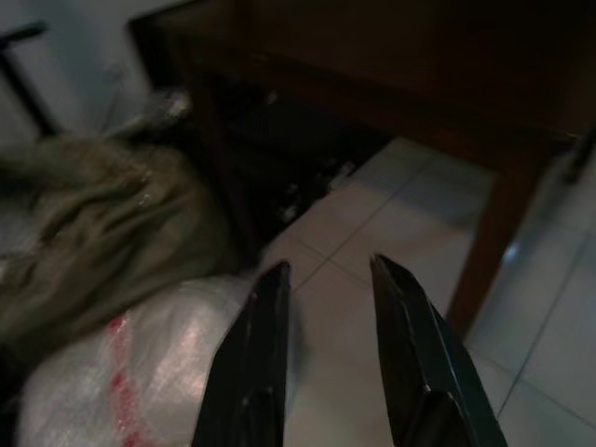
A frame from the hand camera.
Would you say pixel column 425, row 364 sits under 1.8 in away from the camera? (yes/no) no
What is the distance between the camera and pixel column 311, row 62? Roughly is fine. From the lens, pixel column 311, row 62 is about 17 in away.
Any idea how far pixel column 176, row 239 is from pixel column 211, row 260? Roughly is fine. The actual distance between pixel column 176, row 239 and pixel column 211, row 260 is close to 5 in.
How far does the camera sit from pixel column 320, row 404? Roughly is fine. Relative to the camera, pixel column 320, row 404 sits at a depth of 32 in.
